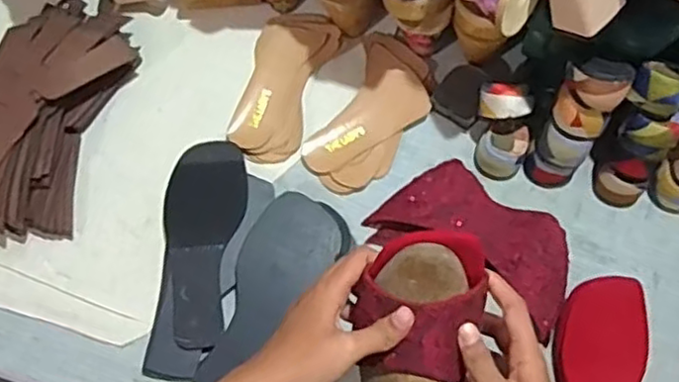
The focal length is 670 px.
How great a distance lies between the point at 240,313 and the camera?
65.6 centimetres

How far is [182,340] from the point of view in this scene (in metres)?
0.640

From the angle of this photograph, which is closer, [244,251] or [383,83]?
[244,251]

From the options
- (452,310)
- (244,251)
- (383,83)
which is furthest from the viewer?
(383,83)

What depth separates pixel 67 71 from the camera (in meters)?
0.689

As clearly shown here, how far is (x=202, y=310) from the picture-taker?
65.0 centimetres

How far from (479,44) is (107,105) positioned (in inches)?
15.96

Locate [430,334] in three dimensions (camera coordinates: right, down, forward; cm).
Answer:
(6.0, 9.5, 44.2)

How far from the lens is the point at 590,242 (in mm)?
696

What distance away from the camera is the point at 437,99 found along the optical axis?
72.4 centimetres

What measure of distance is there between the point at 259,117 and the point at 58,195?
0.221 meters

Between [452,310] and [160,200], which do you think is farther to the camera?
[160,200]

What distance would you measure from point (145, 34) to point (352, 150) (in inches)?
10.74

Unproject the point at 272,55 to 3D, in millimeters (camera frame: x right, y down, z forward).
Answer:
(-74, -149, 740)

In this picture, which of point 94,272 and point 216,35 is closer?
point 94,272

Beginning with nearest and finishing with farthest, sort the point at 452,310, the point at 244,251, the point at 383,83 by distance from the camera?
the point at 452,310 < the point at 244,251 < the point at 383,83

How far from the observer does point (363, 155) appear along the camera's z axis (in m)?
0.719

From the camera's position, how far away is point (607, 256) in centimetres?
69.0

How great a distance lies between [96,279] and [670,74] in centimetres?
58.5

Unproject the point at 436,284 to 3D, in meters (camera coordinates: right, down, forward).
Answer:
(0.064, 0.061, 0.436)

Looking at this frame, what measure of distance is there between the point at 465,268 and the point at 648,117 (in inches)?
11.91

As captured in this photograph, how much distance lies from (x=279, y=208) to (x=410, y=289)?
27.9cm

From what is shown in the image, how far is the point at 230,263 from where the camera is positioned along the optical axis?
2.191 feet
